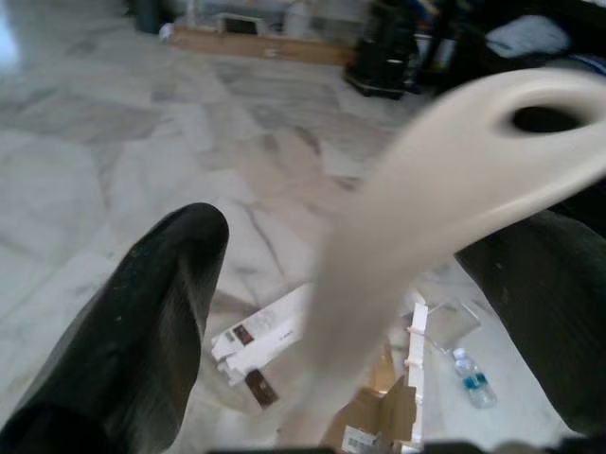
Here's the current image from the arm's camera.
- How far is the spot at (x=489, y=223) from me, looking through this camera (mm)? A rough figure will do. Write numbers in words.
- sixty-five millimetres
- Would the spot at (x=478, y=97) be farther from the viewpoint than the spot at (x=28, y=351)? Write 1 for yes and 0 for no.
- 0
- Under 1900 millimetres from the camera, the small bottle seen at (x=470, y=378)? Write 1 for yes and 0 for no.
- 1
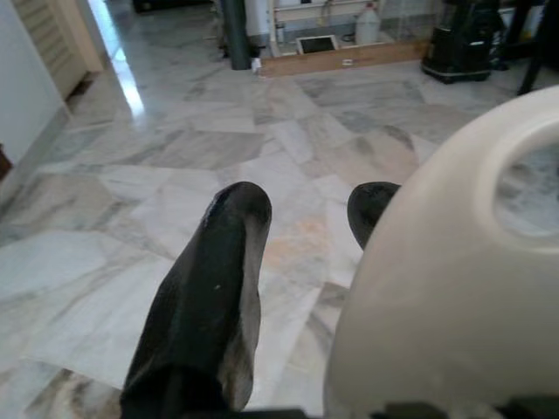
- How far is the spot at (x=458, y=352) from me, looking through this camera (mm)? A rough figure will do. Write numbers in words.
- seventy-one millimetres
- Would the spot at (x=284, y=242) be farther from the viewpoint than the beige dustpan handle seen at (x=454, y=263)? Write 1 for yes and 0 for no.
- 1
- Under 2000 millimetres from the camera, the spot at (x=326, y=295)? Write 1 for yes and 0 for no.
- 1
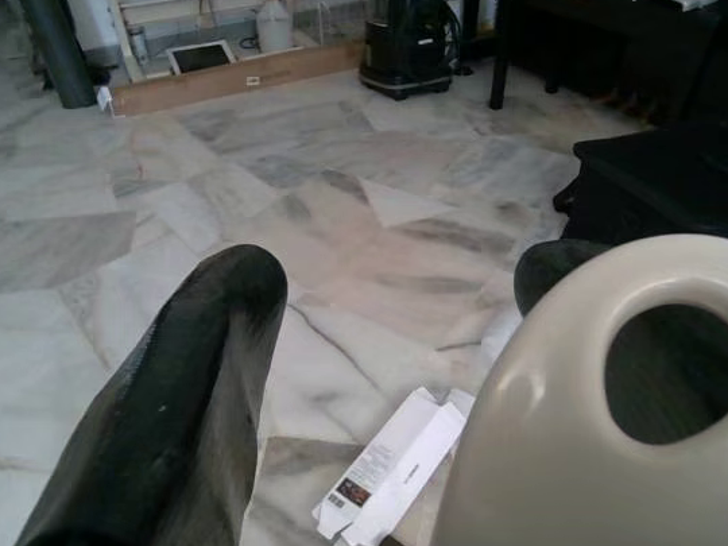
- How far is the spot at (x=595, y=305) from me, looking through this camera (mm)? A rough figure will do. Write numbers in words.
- sixty-three millimetres
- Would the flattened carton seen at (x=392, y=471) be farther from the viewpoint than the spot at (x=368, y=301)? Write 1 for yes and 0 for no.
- 0
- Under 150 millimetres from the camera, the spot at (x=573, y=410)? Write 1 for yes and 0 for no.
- 1
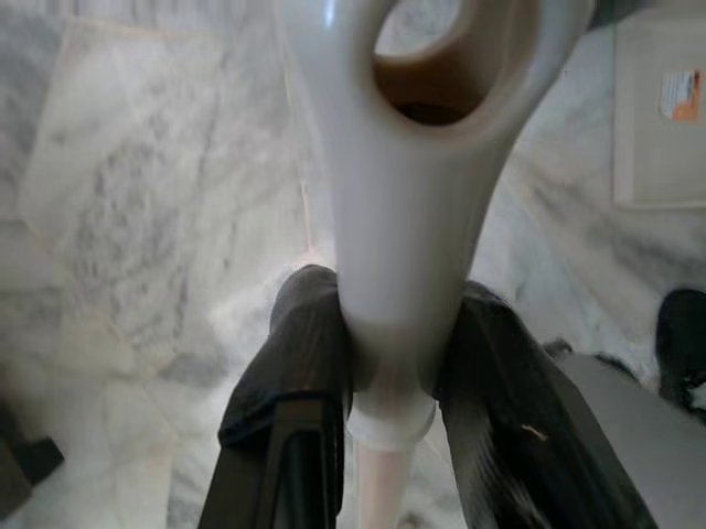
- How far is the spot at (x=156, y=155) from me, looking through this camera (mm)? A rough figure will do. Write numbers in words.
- seven hundred five millimetres
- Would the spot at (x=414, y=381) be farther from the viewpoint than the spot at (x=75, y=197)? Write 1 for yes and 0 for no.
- 0
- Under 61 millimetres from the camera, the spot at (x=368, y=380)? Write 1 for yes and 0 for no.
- 0
